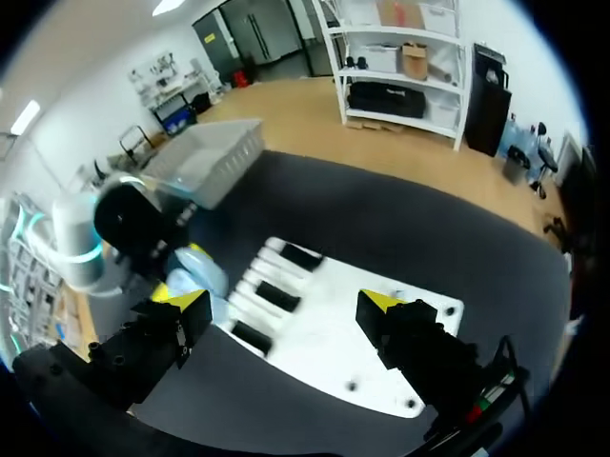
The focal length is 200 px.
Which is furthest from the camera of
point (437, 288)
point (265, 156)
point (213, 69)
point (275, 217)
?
point (213, 69)

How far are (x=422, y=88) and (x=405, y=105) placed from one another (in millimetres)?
338

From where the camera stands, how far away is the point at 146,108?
108.67 inches

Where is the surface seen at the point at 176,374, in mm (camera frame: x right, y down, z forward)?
(-179, 237, 207)

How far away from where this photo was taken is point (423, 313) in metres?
0.063

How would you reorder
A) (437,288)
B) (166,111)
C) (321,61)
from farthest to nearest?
(166,111) → (321,61) → (437,288)

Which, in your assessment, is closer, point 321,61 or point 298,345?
point 298,345

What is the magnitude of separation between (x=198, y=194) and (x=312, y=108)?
2324mm

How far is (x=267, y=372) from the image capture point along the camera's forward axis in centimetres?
19.9

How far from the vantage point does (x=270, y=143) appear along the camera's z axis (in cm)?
190.2

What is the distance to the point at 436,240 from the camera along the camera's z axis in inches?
9.46

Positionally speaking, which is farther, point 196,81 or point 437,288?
point 196,81

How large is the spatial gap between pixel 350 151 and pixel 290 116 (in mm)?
1047

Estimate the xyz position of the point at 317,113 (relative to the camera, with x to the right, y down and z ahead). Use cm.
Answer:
(29.7, -124.0, 205.2)

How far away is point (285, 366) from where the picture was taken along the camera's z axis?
197 mm

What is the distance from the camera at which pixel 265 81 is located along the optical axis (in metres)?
3.559

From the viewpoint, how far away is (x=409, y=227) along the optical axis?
0.265 m

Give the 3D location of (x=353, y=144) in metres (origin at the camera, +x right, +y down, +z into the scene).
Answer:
(0.528, -0.676, 1.595)

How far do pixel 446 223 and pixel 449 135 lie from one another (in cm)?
166.6

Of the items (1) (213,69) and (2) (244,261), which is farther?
(1) (213,69)

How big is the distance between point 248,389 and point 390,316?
23.2 cm

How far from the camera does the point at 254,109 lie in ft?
8.575

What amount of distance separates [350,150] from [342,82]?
0.756 meters
